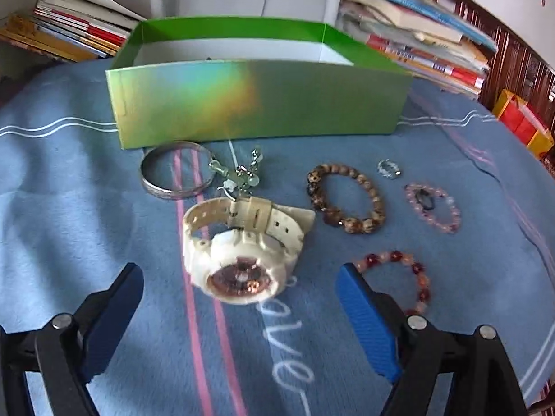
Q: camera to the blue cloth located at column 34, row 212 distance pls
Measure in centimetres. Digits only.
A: 16.3
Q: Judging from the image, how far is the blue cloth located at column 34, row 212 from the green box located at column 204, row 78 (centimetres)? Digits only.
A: 16.1
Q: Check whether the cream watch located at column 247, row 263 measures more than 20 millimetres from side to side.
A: yes
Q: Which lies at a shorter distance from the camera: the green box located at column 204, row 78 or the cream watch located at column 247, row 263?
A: cream watch
